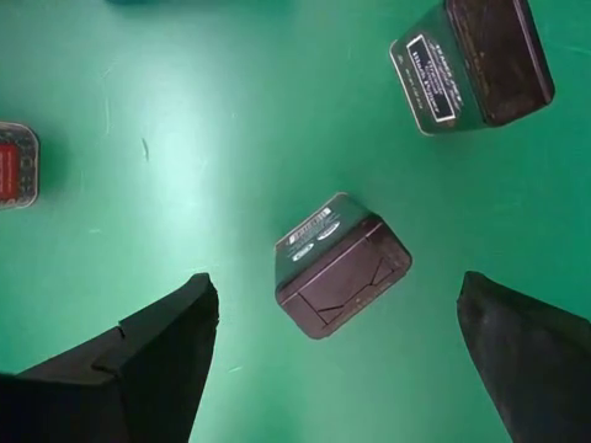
Of the dark grey spice box near <342, 263> and point <3, 217>, the lower depth value goes to the dark grey spice box near <342, 263>.
The Euclidean distance from the dark grey spice box near <342, 263> to point <118, 276> measures 15.5 cm.
In this image, the depth of point <532, 187> is roughly 25.3 cm.
Looking through the camera, point <118, 276> is about 24.9 cm away.
Of point <72, 409> and point <339, 112>, the camera is closer to point <72, 409>.
The distance separating point <339, 112> and point <3, 217> is roughly 21.1 cm.
Point <139, 394> appears at a camera distance of 6.4 cm.
